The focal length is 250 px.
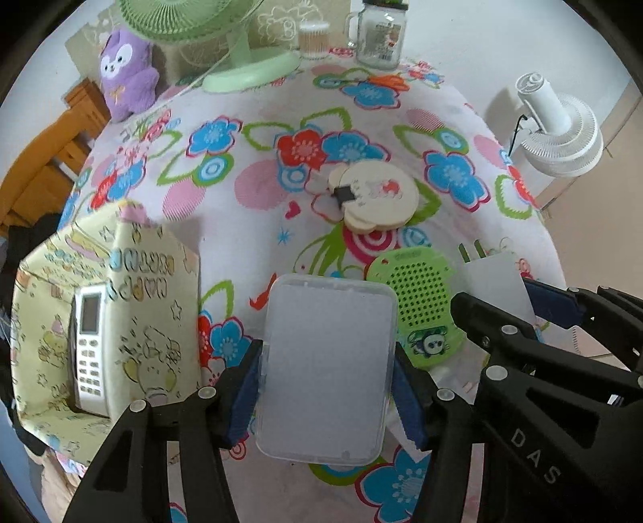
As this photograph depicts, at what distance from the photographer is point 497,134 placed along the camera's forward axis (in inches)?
22.58

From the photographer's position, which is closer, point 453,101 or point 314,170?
point 314,170

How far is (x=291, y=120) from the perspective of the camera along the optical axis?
9.64 inches

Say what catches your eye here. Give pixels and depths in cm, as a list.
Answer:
- floral tablecloth (281,225): 20.0 cm
- frosted plastic rectangular box (328,362): 9.7 cm
- yellow paper gift bag (157,322): 11.7 cm

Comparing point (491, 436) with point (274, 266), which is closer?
point (491, 436)

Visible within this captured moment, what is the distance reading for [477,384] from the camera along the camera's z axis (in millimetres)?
158

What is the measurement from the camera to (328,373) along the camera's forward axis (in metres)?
0.096

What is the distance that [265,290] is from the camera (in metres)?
0.183

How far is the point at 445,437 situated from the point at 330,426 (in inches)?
2.02

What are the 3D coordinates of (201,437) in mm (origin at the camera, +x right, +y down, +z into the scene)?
(-35, 44, 54)

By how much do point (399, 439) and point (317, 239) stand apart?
158 mm

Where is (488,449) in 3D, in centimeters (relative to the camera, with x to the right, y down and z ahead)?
(4.6, 4.8, 4.6)

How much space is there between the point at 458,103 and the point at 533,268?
0.280 m

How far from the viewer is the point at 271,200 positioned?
0.208m

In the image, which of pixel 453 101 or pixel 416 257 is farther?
pixel 453 101

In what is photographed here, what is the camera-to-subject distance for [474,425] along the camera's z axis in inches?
2.13

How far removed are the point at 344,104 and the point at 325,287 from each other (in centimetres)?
27.2

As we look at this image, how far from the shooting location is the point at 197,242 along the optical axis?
197 mm
